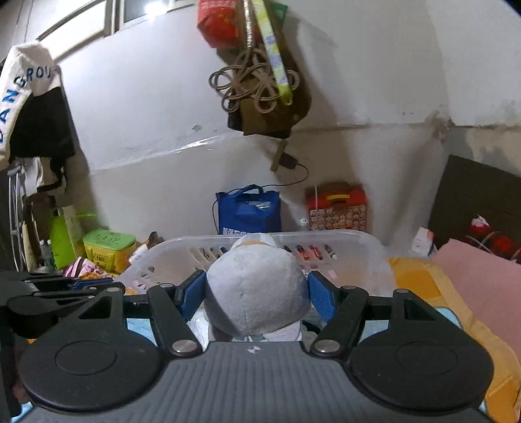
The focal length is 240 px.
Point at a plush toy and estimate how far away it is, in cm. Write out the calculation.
Location: (257, 293)
Edges: (206, 287), (307, 287)
Span in the image = 307 - 206 = 101 px
True span: about 5.2 cm
Depth = focal length * true span / span in the image = 240 * 5.2 / 101 = 12.4 cm
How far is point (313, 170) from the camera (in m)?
0.991
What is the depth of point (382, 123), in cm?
90.5
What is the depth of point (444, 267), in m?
0.617
